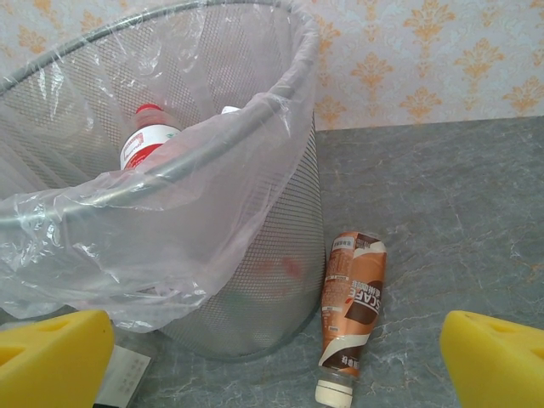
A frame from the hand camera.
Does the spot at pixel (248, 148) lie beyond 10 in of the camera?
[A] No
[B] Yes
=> A
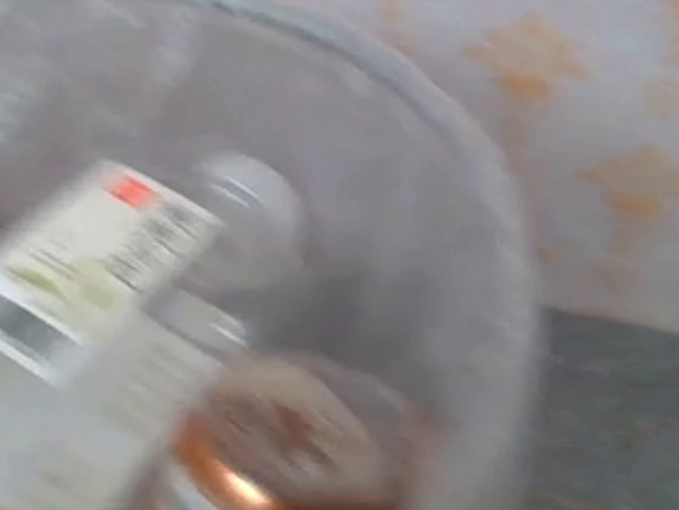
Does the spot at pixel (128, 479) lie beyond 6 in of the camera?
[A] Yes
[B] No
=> A
